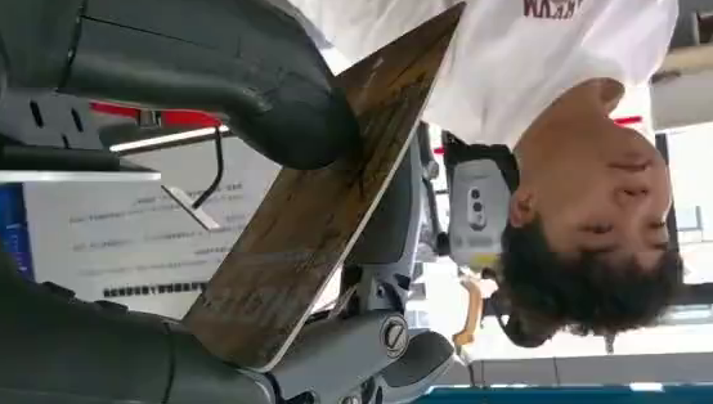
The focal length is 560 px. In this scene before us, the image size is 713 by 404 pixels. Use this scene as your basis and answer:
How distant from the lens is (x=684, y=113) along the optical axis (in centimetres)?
258.5

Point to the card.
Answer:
(326, 197)

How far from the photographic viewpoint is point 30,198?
637.7 centimetres

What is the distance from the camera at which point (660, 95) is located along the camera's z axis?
2.622 metres

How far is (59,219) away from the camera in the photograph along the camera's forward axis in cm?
629.4

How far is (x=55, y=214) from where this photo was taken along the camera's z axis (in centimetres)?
630.6
